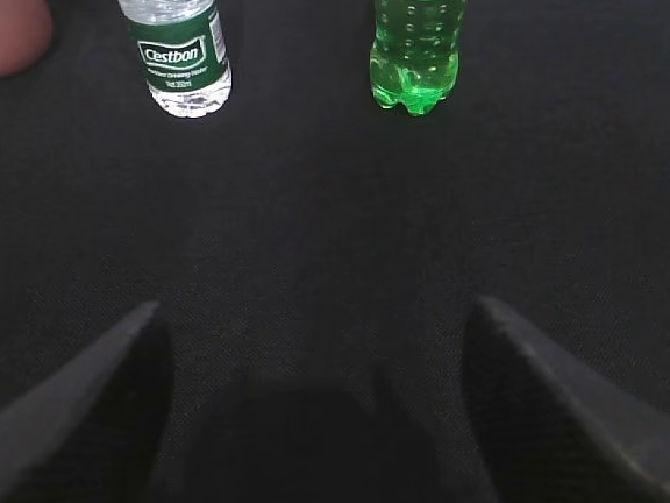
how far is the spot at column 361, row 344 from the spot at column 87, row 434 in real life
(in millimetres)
222 mm
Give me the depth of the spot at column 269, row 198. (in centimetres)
35.0 cm
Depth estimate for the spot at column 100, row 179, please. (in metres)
0.363 m
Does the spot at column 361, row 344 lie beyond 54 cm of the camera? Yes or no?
no
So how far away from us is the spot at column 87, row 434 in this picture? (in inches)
3.2 in
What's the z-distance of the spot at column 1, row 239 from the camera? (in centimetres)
34.0 cm
